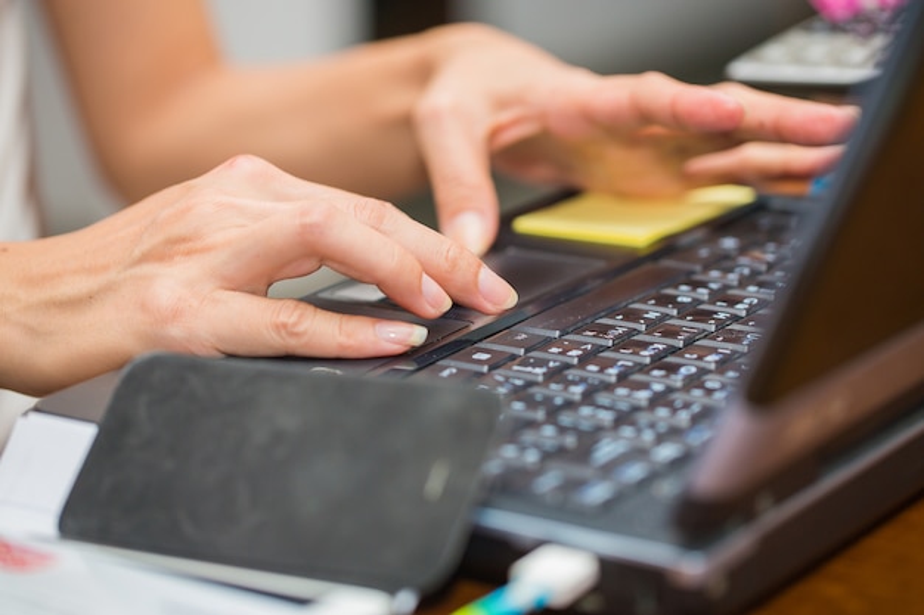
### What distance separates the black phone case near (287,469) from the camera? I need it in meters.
Around 0.591 m

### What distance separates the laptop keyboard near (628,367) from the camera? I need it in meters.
Around 0.660 m

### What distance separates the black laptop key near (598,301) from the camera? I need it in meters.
Around 0.737 m

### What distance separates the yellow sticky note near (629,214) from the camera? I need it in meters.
Around 0.845 m

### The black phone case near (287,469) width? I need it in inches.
Around 2.4 in

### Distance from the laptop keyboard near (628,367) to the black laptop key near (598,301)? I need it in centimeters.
Around 8.0 cm

